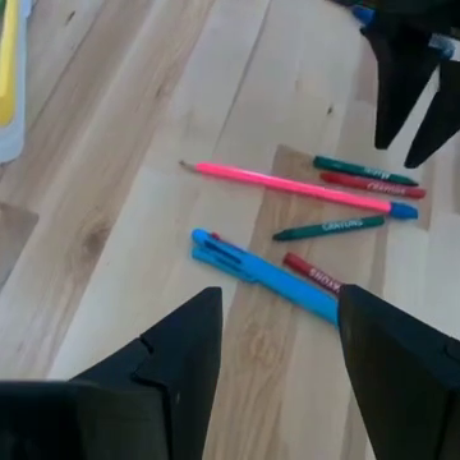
[request] Seen in the photo, is the blue pen at <221, 254> positioned left or right of the green pencil at <326, 164>?
[reply] Left.
[request] To get to the pink pencil at <398, 210>, must the blue pen at <221, 254> move right or left in the picture?
[reply] Right.
[request] If you start at the green pencil at <326, 164> and move toward the blue pen at <221, 254> in the picture, do you go down or up?
[reply] Down.
